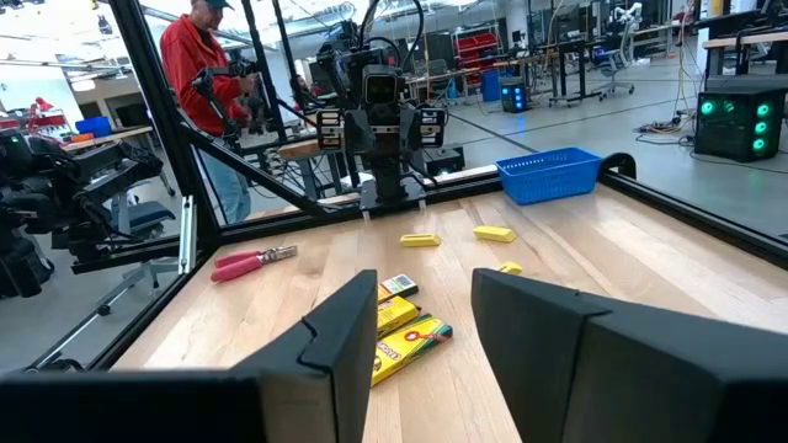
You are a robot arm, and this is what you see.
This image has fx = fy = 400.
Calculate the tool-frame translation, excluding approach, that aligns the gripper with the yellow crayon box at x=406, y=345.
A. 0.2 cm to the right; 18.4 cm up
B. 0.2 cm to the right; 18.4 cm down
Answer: B. 0.2 cm to the right; 18.4 cm down
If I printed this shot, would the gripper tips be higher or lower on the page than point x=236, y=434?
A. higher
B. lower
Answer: A. higher
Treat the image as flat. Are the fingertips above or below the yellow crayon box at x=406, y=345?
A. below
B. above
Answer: B. above
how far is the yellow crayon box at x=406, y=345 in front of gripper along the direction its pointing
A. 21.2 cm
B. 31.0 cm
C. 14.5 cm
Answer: A. 21.2 cm
